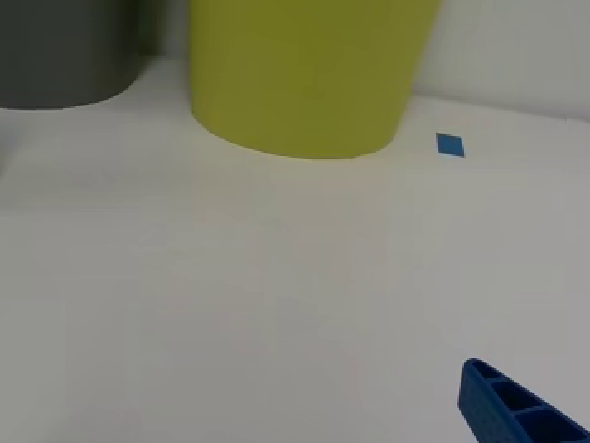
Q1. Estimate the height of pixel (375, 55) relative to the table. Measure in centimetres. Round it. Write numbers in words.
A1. Seven centimetres.

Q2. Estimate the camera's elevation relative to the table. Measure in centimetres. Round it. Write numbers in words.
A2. Eighteen centimetres.

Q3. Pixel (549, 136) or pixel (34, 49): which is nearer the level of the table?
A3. Pixel (549, 136).

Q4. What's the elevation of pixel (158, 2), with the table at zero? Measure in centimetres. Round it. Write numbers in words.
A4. Five centimetres.

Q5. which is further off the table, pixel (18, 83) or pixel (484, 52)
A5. Pixel (484, 52).

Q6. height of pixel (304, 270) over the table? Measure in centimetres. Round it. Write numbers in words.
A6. Zero centimetres.

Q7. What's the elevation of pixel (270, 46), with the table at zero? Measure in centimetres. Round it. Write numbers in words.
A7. Seven centimetres.

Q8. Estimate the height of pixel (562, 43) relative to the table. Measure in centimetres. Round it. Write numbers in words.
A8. Six centimetres.

